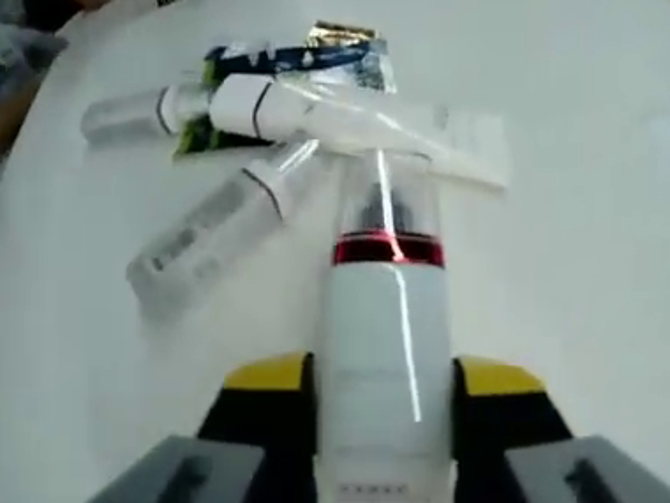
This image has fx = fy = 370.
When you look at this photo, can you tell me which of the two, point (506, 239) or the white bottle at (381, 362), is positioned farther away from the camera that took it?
Point (506, 239)

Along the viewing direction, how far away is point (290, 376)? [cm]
9.5cm

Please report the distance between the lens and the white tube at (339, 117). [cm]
19.9cm

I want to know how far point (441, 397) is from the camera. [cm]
9.2cm

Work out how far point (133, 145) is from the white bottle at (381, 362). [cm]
25.0cm

